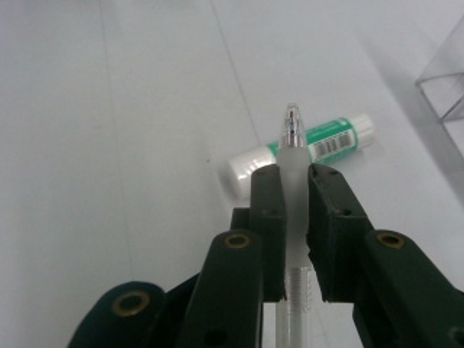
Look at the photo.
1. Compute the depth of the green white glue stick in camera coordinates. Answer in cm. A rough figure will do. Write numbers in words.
Nineteen centimetres.
